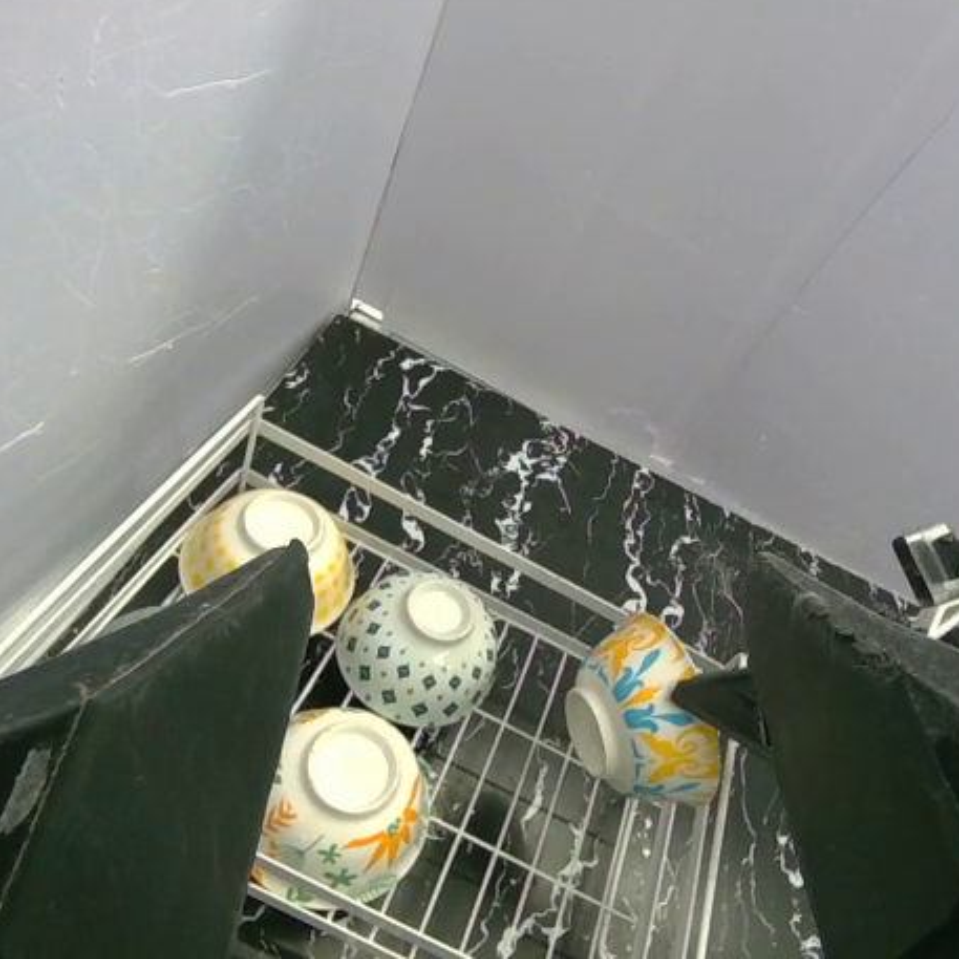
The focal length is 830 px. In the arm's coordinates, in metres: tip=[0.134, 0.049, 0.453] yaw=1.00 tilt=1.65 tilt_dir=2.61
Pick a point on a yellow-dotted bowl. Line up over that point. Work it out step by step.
Yellow-dotted bowl: at (252, 523)
Spot straight below the gripper: below the image
Offset right in the image ≈ -0.057 m
Offset up in the image ≈ 0.264 m
Image right, in the arm's axes = (cos(yaw), sin(yaw)) = (cos(1.00), sin(1.00)) = (0.540, 0.841)
Image up, in the arm's axes = (-sin(yaw), cos(yaw)) = (-0.841, 0.540)
Move = offset right × image right + offset up × image up = -0.057 × (0.540, 0.841) + 0.264 × (-0.841, 0.540) = (-0.253, 0.095) m
Target = tip + move = (0.134, 0.049) + (-0.253, 0.095) = (-0.119, 0.144) m
Distance to move = √((-0.253)² + 0.095²) = 0.270 m
Already lined up (within 0.02 m)? 0.270 ≥ 0.02, so no
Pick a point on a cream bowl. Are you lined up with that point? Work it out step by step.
Cream bowl: at (347, 811)
Spot straight below the gripper: below the image
Offset right in the image ≈ 0.038 m
Offset up in the image ≈ 0.090 m
Image right, in the arm's axes = (cos(yaw), sin(yaw)) = (cos(1.00), sin(1.00)) = (0.540, 0.841)
Image up, in the arm's axes = (-sin(yaw), cos(yaw)) = (-0.841, 0.540)
Move = offset right × image right + offset up × image up = 0.038 × (0.540, 0.841) + 0.090 × (-0.841, 0.540) = (-0.055, 0.081) m
Target = tip + move = (0.134, 0.049) + (-0.055, 0.081) = (0.079, 0.130) m
Distance to move = √((-0.055)² + 0.081²) = 0.098 m
Lined up (within 0.02 m)? 0.098 ≥ 0.02, so no
